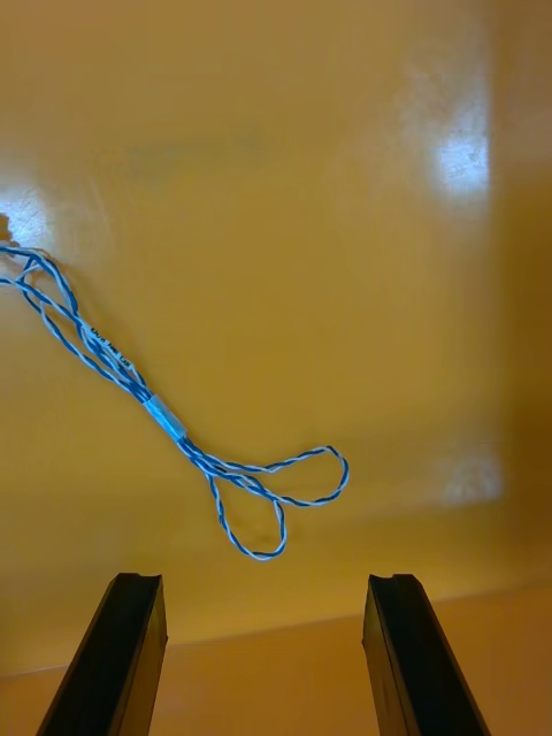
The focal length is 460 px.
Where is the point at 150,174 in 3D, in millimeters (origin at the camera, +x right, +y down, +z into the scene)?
(-40, -67, 156)

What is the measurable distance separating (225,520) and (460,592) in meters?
0.113

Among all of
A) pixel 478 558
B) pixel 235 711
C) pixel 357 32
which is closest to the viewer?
pixel 357 32

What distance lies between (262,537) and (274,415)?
0.182 feet

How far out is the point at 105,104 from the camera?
15.0 cm

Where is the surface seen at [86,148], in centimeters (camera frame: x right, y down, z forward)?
(-6.1, -7.5, 15.4)

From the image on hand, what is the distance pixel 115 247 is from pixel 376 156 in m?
0.097

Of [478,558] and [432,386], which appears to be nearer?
[432,386]

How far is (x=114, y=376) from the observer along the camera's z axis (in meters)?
0.173

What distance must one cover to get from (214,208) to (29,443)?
4.60 inches

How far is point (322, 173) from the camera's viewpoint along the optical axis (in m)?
0.158

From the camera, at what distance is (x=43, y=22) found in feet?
0.473

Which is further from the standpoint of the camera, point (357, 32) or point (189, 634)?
point (189, 634)

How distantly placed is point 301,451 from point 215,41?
5.85 inches

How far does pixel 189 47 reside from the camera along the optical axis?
147mm

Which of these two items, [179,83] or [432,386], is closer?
[179,83]

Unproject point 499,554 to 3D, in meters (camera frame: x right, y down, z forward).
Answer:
(0.104, 0.083, 0.200)

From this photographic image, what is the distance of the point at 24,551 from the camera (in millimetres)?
192

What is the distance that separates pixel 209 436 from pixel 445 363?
3.82 inches

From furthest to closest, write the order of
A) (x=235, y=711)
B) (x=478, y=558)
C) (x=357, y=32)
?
(x=478, y=558), (x=235, y=711), (x=357, y=32)

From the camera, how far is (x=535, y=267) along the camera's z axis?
0.169m

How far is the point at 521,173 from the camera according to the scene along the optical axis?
16.0 centimetres

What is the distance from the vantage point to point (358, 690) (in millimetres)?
178
